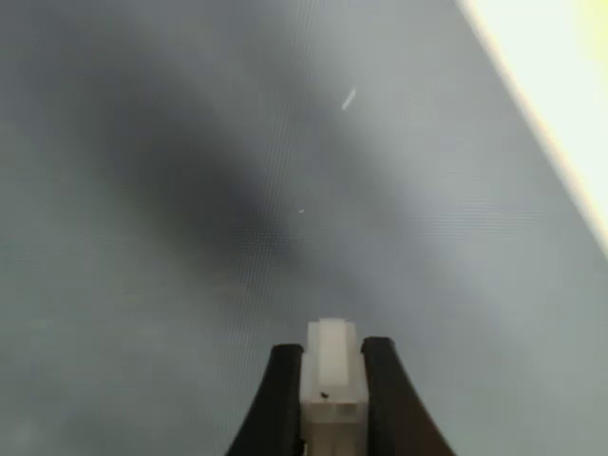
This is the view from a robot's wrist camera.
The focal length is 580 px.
Q1. How far back from the lens is the point at (80,57)?
A1. about 148 millimeters

Q2. Is the point at (14,343) more in the foreground than the point at (116,55)?
A2. nope

Q3. Could you work out the distance between the point at (14,343) and the point at (556,344)?
A3. about 167 millimeters

Q4. Length of the straight line joining the point at (190,109) and the point at (80,57)?
A4. about 30 millimeters

